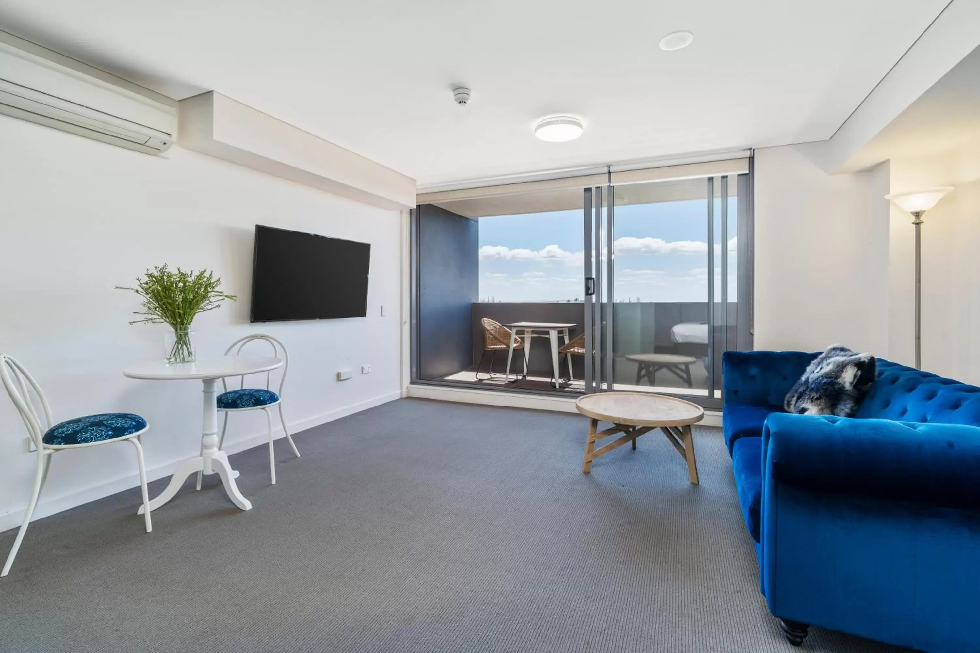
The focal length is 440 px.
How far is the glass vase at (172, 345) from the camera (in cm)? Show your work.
Endpoints: (189, 327), (189, 362)
Physical size: about 19.9 cm
Size in pixels = 362 - 327 = 35 px
Depth = focal length * physical size / size in pixels = 440 * 19.9 / 35 = 250.2 cm
